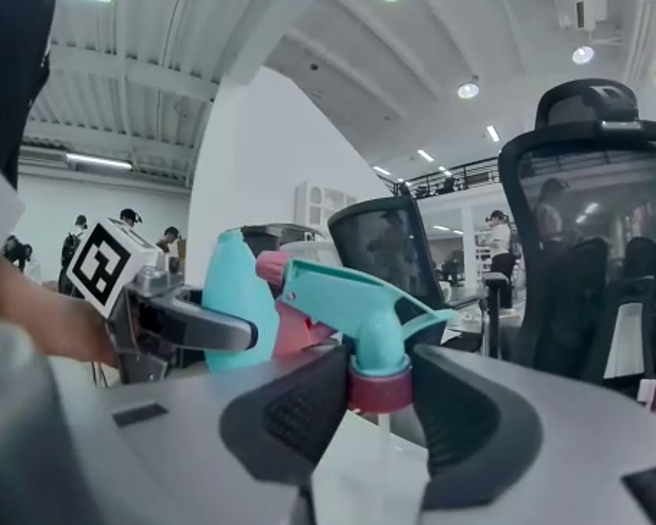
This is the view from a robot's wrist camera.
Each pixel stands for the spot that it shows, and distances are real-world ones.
dist the point at 459,88 to the point at 300,398: 20.0 ft
range to the bottle: 0.6 ft
